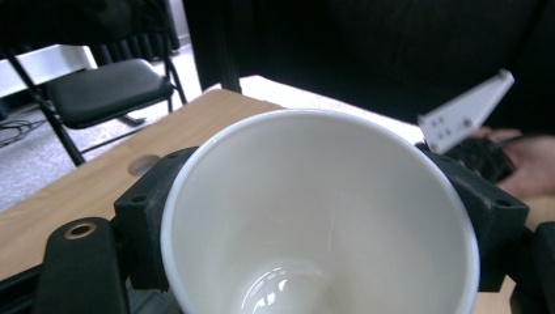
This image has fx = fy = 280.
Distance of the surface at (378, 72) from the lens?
Approximately 1160 mm

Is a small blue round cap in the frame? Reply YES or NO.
NO

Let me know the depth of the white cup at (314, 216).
Approximately 104 mm

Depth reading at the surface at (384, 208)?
Approximately 88 mm

